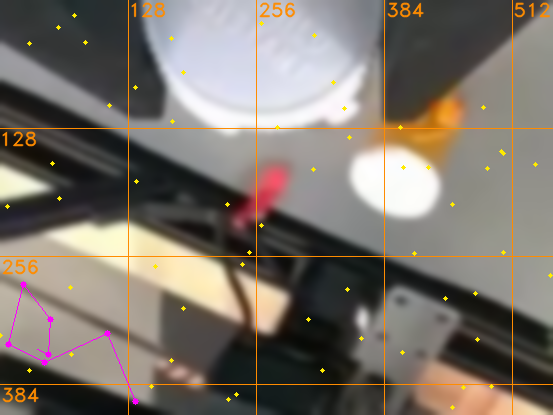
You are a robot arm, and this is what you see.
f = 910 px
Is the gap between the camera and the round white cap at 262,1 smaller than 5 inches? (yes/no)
yes

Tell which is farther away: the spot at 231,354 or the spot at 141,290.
the spot at 141,290

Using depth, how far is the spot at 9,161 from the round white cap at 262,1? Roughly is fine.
about 24 inches

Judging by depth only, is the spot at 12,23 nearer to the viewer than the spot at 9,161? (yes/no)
yes

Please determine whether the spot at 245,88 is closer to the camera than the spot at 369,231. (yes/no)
yes

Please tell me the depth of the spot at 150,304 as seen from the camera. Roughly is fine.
about 104 inches

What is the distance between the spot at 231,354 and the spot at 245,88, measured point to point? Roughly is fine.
about 19 inches

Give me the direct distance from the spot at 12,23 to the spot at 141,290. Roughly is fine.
about 100 inches

